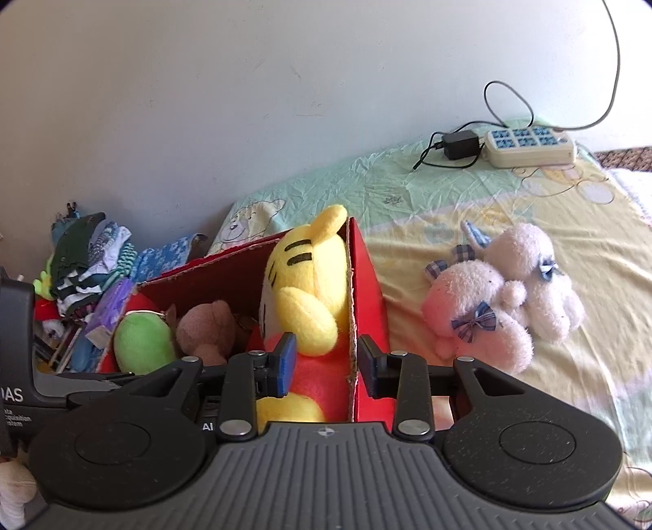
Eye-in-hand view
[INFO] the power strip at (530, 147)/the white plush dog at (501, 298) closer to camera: white plush dog
